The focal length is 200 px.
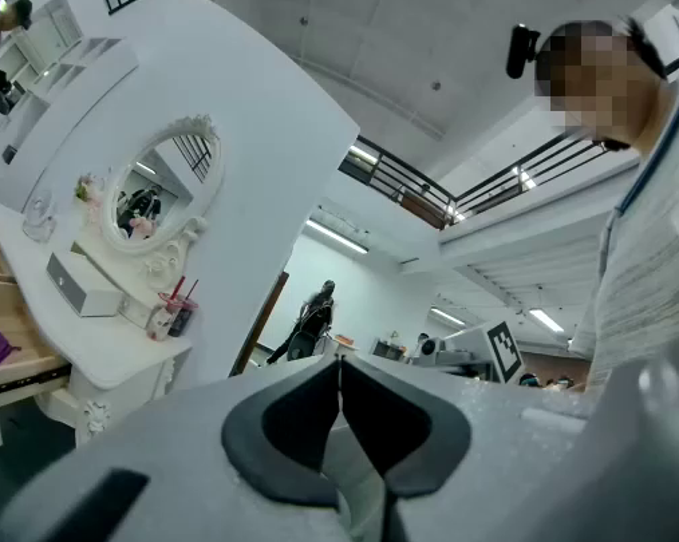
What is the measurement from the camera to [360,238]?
12.685 feet

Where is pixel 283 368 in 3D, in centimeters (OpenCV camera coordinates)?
(-2.6, 4.6, 8.8)

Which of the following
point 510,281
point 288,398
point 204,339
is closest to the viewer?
point 288,398

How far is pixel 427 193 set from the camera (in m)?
3.34

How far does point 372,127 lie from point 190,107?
475.2 cm

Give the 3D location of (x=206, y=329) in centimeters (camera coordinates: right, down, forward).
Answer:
(-49.7, 22.9, 67.4)

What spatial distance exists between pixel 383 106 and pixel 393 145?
1.00 m

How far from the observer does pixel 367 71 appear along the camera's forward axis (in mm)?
3156

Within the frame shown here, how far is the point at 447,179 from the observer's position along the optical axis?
13.831 ft

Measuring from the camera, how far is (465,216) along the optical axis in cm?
309.4

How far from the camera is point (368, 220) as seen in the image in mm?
2874

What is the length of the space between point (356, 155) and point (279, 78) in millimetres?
2310

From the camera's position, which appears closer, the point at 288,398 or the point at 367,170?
the point at 288,398

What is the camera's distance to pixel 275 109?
0.84 metres

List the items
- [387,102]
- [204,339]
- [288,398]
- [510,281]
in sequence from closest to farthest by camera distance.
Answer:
[288,398] < [204,339] < [510,281] < [387,102]

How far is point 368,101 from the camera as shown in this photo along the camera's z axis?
3.71m

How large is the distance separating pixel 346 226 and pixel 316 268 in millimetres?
953

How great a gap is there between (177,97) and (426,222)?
3.22 meters

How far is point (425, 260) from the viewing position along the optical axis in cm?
323.4

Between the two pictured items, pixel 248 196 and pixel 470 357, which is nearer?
pixel 470 357

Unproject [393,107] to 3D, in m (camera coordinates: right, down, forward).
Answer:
(1.205, -3.631, 3.627)

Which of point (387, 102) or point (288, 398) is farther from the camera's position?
point (387, 102)

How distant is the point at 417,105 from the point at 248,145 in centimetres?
451.4
